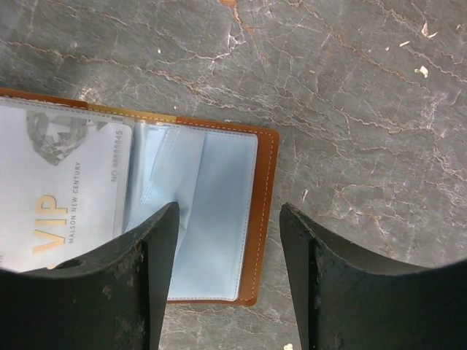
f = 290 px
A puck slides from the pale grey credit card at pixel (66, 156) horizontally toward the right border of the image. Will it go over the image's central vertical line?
Yes
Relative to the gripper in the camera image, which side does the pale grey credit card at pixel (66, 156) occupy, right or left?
Left
